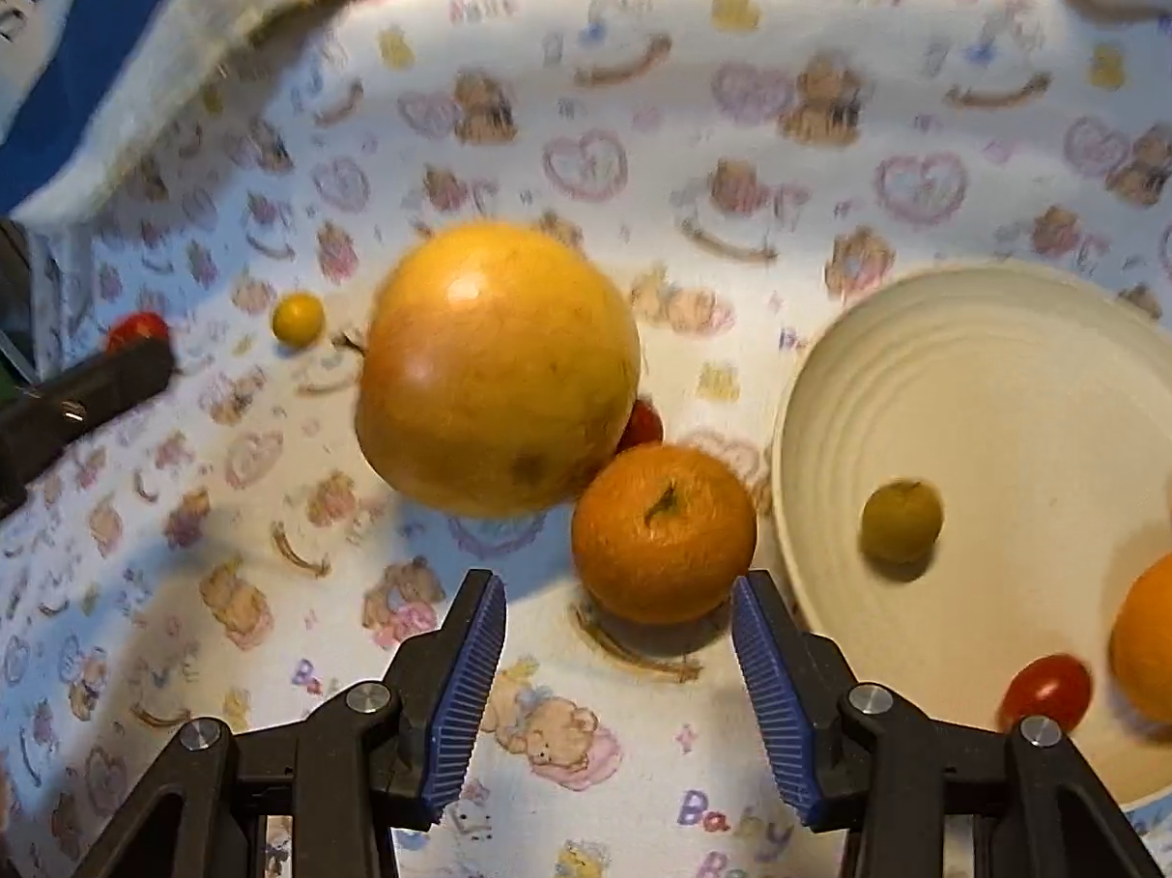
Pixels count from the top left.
> If a spotlight sweeping sideways lit the cherry tomato at x=1047, y=691 first and then the loose orange at x=663, y=531, which way was it moving, left or right?
left
> After mirroring the image horizontally, which of the two has the smaller x coordinate, the cherry tomato at x=1047, y=691 or the loose orange at x=663, y=531?
the cherry tomato
